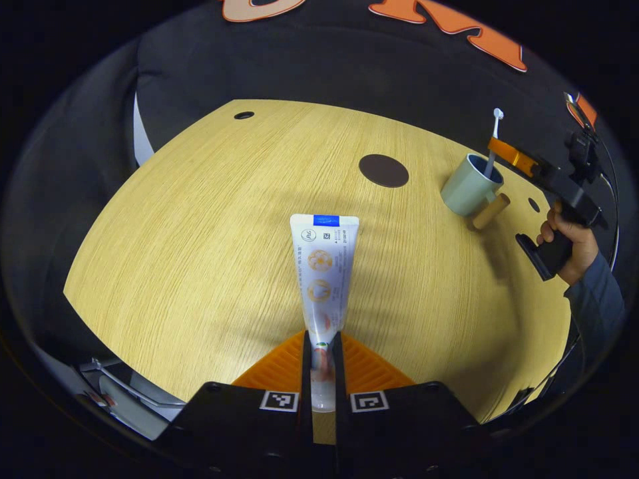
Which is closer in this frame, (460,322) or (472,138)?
(460,322)

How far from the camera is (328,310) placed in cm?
11.9

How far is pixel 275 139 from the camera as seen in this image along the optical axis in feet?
1.239

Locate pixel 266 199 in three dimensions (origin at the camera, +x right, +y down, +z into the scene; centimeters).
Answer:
(-7.6, -6.6, 29.4)

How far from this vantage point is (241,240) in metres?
0.258

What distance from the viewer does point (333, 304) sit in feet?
0.389

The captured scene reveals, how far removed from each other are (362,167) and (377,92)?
31.9 centimetres

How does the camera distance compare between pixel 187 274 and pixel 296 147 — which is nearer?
pixel 187 274

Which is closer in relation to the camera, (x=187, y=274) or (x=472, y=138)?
(x=187, y=274)

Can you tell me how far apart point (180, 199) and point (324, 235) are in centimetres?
29.6

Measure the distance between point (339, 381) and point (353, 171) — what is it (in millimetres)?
331

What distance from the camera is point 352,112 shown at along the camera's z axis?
0.473 meters

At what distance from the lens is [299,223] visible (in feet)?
0.375

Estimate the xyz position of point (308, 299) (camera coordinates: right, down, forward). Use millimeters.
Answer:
(-6, 39, 118)

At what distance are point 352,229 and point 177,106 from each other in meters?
0.684

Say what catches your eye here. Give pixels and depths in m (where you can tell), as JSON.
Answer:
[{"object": "toothpaste", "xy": [322, 266]}, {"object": "dark round coaster", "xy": [383, 170], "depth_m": 0.344}, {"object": "cup", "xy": [472, 189]}, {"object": "table", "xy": [195, 253], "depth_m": 0.244}]

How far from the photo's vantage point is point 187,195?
0.958 ft

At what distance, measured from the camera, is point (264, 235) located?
26.4cm
